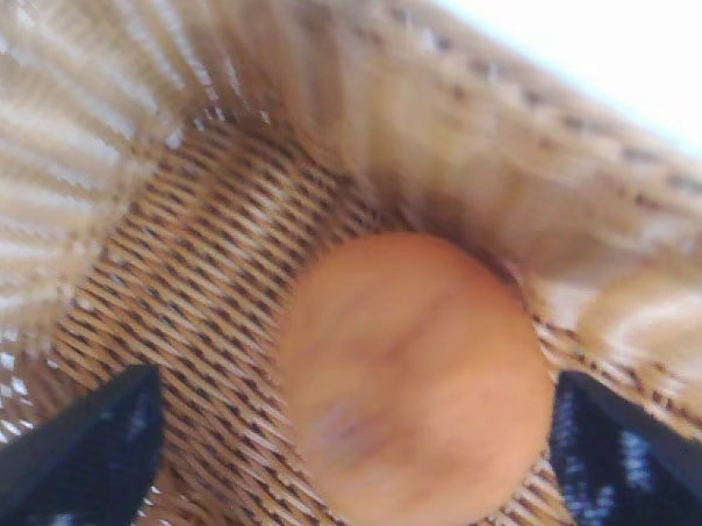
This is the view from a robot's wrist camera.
The camera depth at the spot at [535, 310] is 19.1 cm.
The camera depth at the spot at [623, 337] is 17.8 cm.
The camera depth at the spot at [107, 505] is 9.9 cm.
The camera depth at the spot at [51, 403] is 20.6 cm.
The camera depth at the spot at [539, 521] is 18.5 cm.
The camera depth at the spot at [259, 103] is 20.1 cm.
Seen from the camera, the spot at [14, 115] lies at a depth of 16.7 cm.
A straight line from the spot at [51, 403] to the spot at [14, 115] would be 9.7 cm long.
